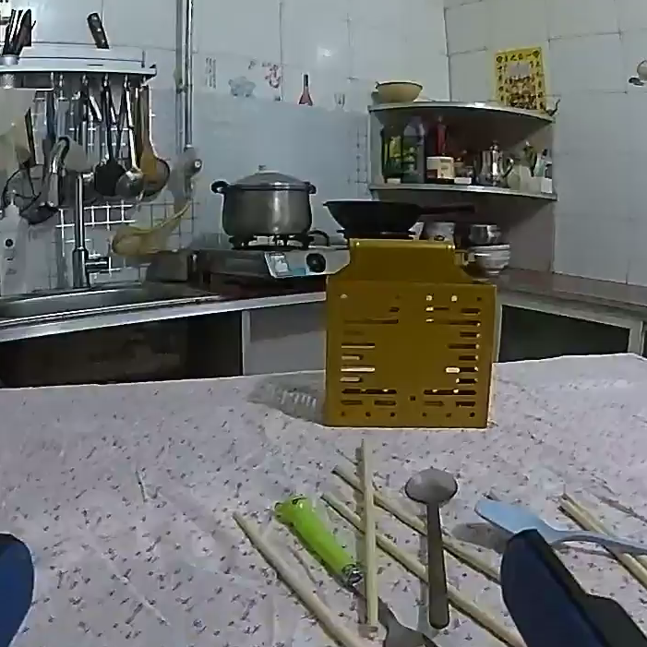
[request] To switch this shot from landscape to portrait, suppose you rotate it a quarter turn to the right, clockwise. Would the light blue plastic spoon at pixel (x=512, y=518) then sit above or below the green handle?
[reply] below
[request] If the light blue plastic spoon at pixel (x=512, y=518) and the green handle got mixed up and traded places, where would the green handle sit relative to the light blue plastic spoon at pixel (x=512, y=518) afterward, left or right?
[reply] right
[request] After a pan to centre the metal spoon at pixel (x=430, y=485) that goes twice as far as needed, on which side of centre does the metal spoon at pixel (x=430, y=485) end up, right or left?
[reply] left
